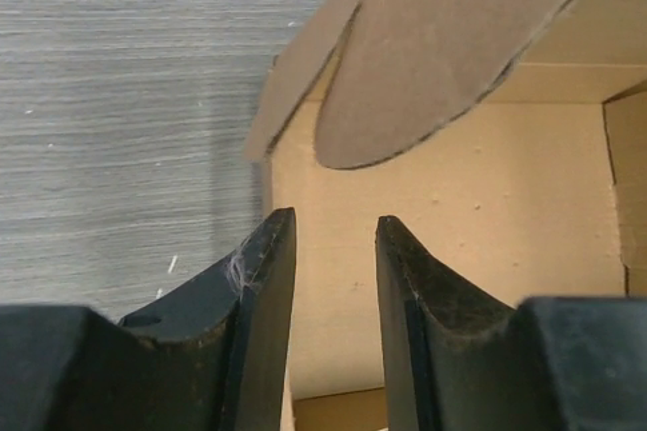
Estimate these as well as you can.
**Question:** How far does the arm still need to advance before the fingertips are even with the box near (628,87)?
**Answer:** About 0.173 metres.

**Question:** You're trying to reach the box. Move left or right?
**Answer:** Right.

